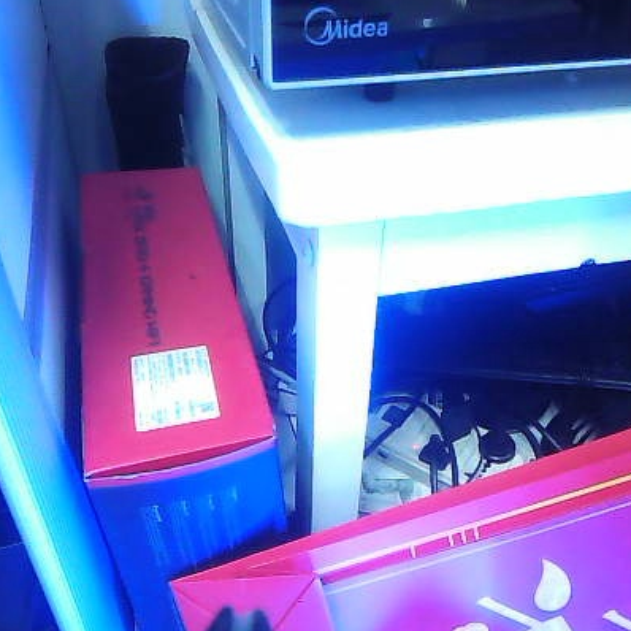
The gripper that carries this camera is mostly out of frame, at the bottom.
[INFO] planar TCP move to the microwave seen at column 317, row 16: Right: 9 millimetres, then up: 47 millimetres.
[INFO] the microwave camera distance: 315 millimetres.
